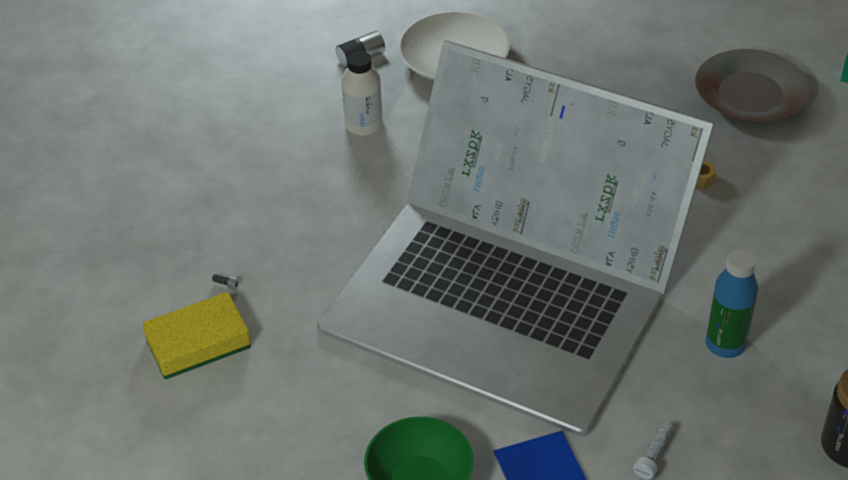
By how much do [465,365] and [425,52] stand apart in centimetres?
56.5

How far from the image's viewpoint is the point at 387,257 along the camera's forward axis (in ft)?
5.717

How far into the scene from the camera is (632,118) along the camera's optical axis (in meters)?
1.665

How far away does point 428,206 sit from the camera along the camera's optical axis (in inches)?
70.69

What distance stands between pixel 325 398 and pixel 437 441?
14.4 cm

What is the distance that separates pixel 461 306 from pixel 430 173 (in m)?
0.190

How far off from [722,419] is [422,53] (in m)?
0.708

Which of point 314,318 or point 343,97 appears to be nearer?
point 314,318

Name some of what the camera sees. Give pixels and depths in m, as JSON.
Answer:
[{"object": "battery", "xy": [361, 43], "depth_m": 1.997}, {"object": "plate", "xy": [752, 85], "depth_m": 1.959}]

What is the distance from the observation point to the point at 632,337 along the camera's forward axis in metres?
1.647

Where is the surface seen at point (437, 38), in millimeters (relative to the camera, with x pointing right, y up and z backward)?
(19, 280, -2039)

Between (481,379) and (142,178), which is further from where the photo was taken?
(142,178)

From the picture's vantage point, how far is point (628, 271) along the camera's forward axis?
1704 millimetres

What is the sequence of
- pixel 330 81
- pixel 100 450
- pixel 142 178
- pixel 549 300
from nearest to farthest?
pixel 100 450
pixel 549 300
pixel 142 178
pixel 330 81

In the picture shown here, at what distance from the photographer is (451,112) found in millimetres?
1757

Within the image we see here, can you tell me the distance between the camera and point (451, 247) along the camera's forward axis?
5.742 ft

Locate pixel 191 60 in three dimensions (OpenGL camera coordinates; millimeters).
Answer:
(-322, 249, -2031)

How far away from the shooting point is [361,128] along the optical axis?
75.00 inches
